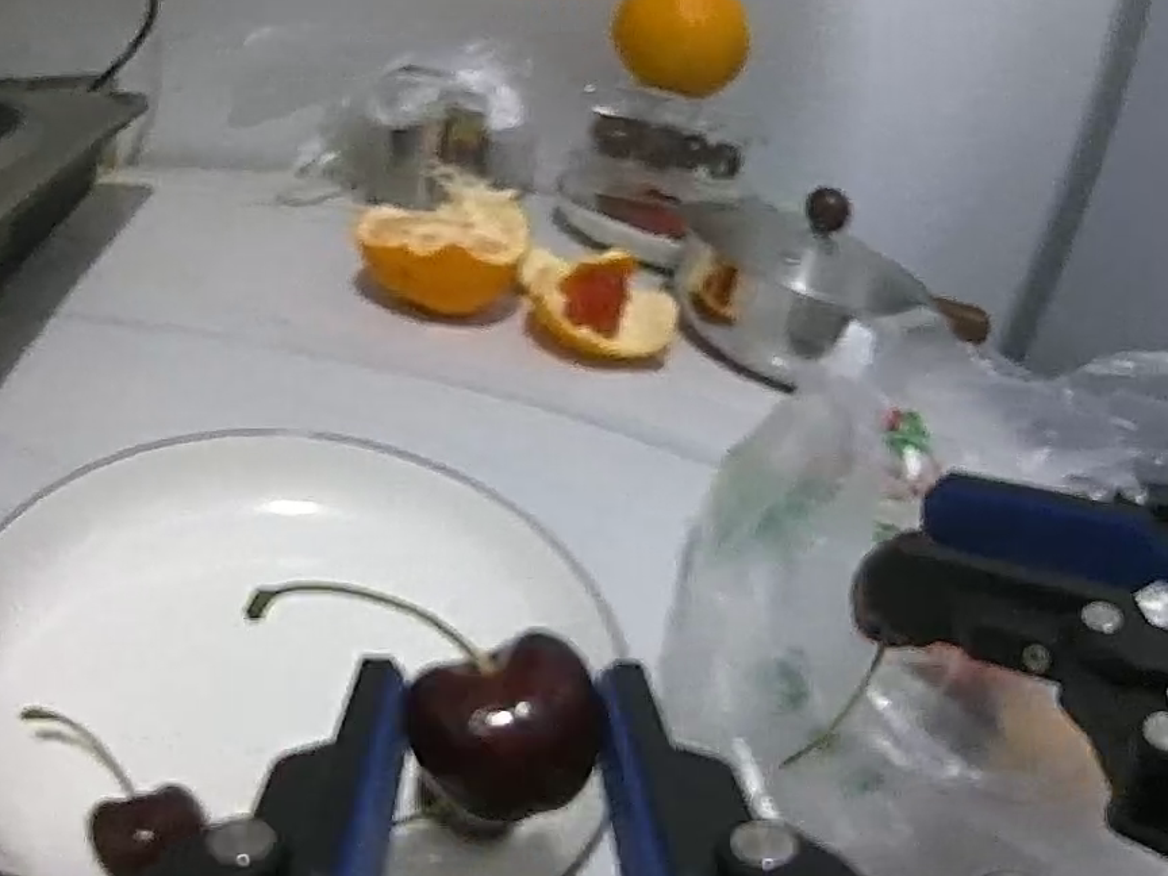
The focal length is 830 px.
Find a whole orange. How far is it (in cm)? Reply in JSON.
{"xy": [680, 33], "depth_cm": 47.8}
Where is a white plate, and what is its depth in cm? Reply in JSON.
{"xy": [180, 557], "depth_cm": 24.6}
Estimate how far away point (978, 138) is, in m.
0.72
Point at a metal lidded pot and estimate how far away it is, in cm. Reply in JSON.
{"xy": [815, 294], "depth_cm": 41.9}
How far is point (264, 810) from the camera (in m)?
0.09
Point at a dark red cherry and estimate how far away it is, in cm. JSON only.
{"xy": [500, 742], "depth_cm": 10.9}
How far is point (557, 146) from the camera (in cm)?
58.5
